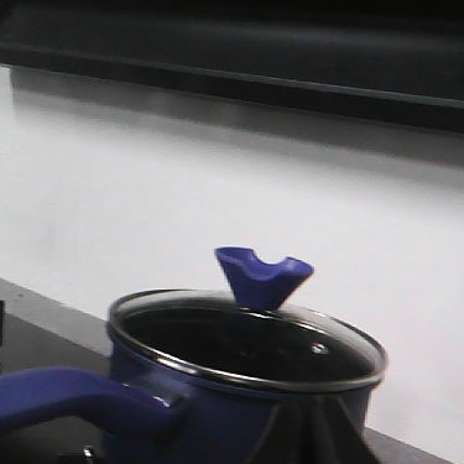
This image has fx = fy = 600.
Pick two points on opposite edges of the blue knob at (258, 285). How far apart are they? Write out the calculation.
True size: about 3.3 cm
Edges: (253, 311), (264, 261)
Size in the image = sqrt((264 - 253)^2 + (311 - 261)^2) = 51 px
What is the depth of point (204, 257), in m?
0.737
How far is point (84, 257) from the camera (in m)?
0.836
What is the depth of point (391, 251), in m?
0.619
